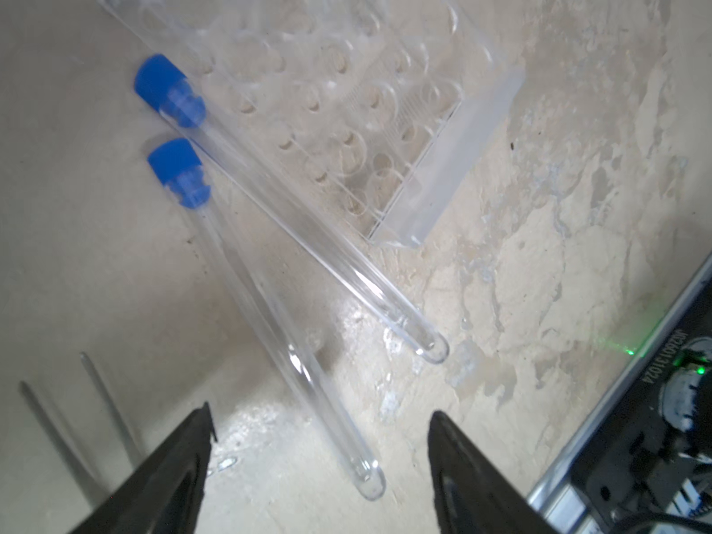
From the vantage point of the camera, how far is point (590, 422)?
0.663 feet

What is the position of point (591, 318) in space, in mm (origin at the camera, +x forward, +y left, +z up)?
(196, -137, -28)

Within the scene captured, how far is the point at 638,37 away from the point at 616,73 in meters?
0.027

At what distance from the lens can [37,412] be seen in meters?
0.094

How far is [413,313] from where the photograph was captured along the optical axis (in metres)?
0.150

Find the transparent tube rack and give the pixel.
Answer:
[371, 116]

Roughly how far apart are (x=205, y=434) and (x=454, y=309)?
0.398 feet

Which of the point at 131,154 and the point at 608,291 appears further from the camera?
the point at 608,291

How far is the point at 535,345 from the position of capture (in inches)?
7.13

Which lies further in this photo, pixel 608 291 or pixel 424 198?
pixel 608 291

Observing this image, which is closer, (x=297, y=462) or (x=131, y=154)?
(x=131, y=154)

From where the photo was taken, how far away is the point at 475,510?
0.071 meters

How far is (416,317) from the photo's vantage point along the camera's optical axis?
0.150 metres

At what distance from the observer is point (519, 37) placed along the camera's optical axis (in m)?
0.161

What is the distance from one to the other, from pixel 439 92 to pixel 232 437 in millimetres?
171

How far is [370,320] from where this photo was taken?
0.462ft

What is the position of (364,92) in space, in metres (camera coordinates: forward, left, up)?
(0.131, -0.003, 0.072)

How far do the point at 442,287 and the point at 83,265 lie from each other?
151 mm
